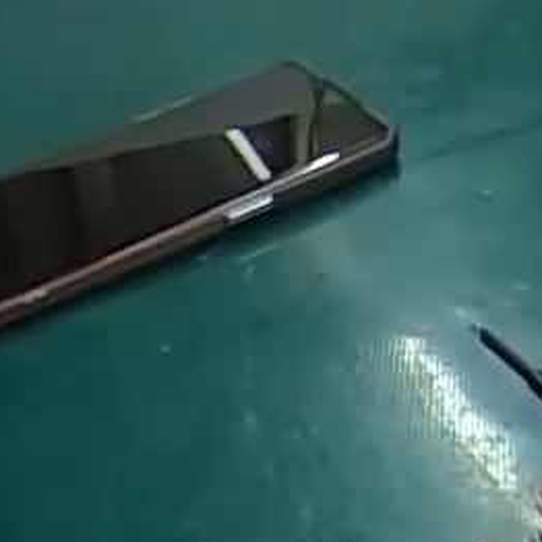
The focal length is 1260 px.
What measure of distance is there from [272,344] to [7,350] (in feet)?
0.269

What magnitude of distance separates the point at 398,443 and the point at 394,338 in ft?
0.136

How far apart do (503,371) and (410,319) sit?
0.035 meters

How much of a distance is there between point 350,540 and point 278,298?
0.099 metres

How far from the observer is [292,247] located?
420 mm

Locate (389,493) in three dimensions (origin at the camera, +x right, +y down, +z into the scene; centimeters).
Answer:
(3.1, 5.7, 33.1)

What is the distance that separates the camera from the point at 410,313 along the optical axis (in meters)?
0.385

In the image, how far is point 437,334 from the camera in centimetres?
37.6

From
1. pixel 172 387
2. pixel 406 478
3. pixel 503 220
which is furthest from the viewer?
pixel 503 220

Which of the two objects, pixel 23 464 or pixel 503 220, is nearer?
pixel 23 464

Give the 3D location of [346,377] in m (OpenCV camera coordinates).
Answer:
(0.022, 0.030, 0.364)

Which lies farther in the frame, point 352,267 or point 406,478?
point 352,267

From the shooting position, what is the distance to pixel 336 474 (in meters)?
0.339

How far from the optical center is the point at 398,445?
343 mm

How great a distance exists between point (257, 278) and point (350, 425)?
0.075 meters

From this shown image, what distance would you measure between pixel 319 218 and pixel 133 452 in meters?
0.116

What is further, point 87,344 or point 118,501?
point 87,344

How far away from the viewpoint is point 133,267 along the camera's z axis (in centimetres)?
41.4

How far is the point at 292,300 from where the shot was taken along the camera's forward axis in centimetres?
39.7

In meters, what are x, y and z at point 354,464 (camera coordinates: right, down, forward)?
(0.022, 0.051, 0.340)

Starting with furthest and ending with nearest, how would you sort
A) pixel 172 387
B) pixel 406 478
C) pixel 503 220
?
pixel 503 220 → pixel 172 387 → pixel 406 478

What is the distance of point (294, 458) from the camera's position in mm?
346

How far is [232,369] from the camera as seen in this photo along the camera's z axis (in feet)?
1.234
